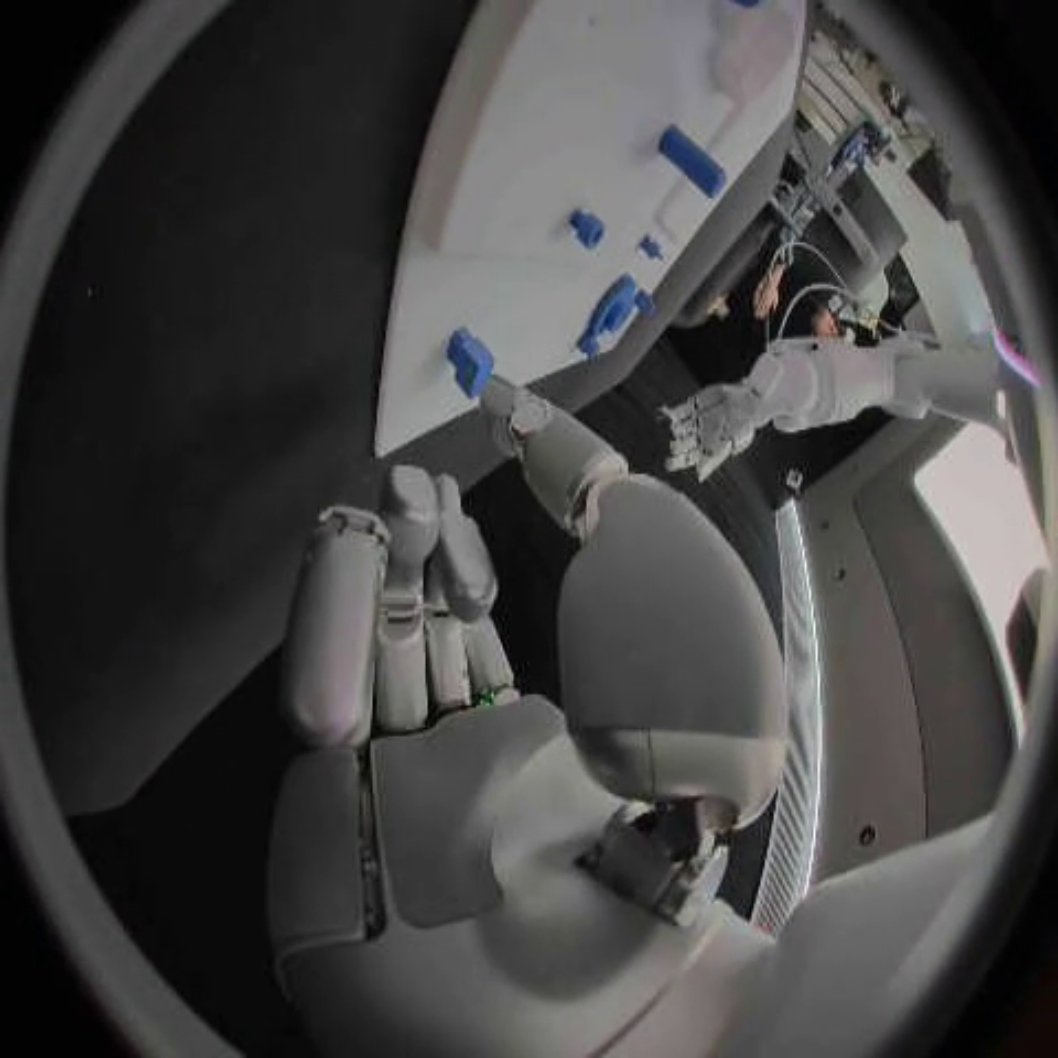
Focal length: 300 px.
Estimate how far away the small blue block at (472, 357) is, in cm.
13.5
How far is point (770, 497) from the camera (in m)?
2.345
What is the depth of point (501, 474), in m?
0.858
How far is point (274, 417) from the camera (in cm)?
9.3
